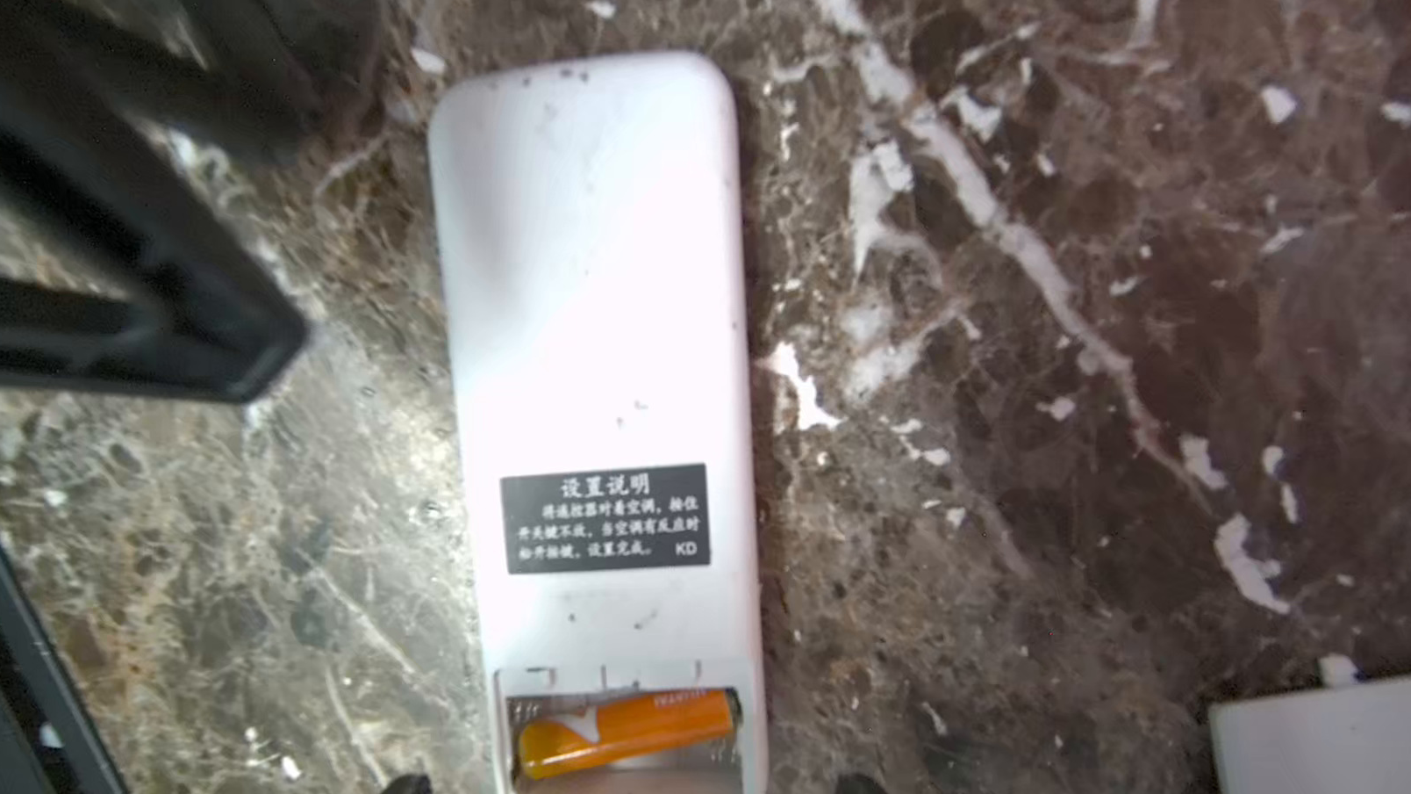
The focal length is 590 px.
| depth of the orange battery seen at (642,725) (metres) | 0.114 |
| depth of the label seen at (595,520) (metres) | 0.108 |
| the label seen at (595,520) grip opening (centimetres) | 1.7 |
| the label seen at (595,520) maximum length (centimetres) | 3.7 |
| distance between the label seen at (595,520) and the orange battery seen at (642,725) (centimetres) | 3.9 |
